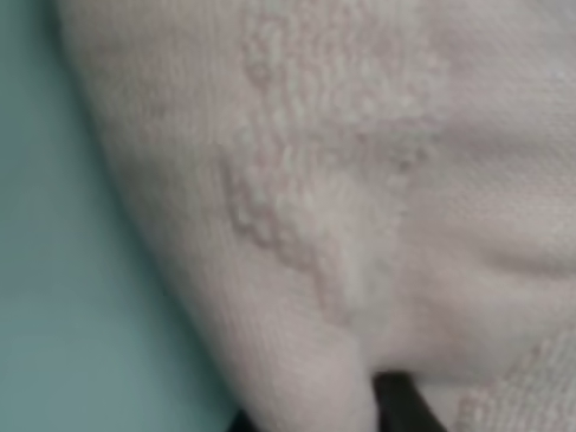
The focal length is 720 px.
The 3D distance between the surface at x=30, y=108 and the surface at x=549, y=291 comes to 7.4 cm.
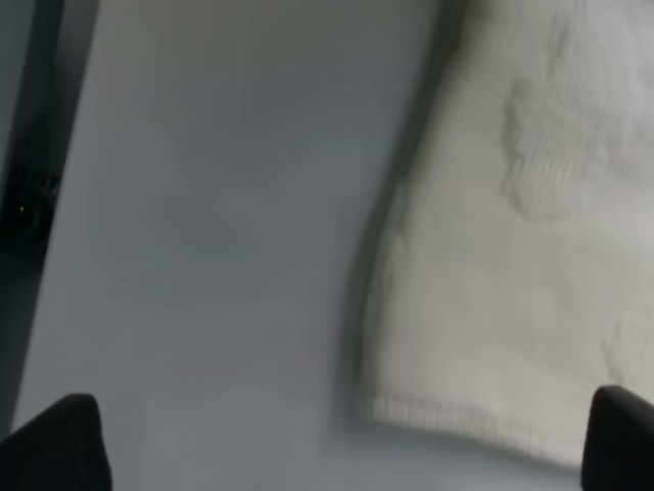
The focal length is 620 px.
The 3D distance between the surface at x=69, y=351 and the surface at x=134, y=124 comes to 6.0 cm.
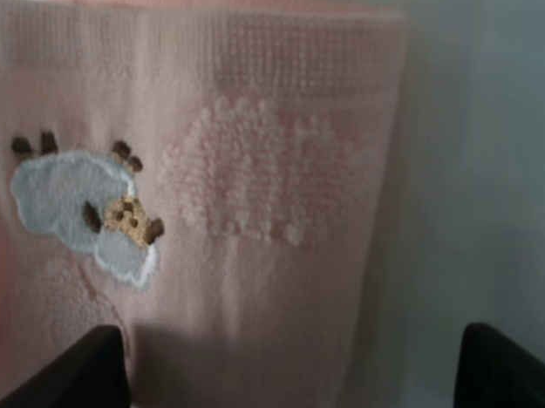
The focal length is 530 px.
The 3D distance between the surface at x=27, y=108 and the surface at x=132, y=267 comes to 4.2 cm.
